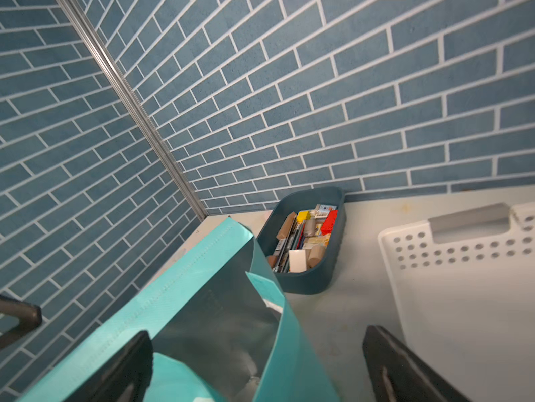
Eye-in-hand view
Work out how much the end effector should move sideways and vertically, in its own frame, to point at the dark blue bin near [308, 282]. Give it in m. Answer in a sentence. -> To line the gripper up with the dark blue bin near [308, 282] in its own frame, it should move 0.09 m to the right and 0.18 m down.
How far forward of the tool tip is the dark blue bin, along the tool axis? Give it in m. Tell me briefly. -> Around 0.22 m forward.
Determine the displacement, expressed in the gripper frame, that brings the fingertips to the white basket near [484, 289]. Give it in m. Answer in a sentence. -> In the end effector's own frame, reaching the white basket near [484, 289] takes a move of 0.29 m to the right, 0.13 m down and 0.16 m forward.
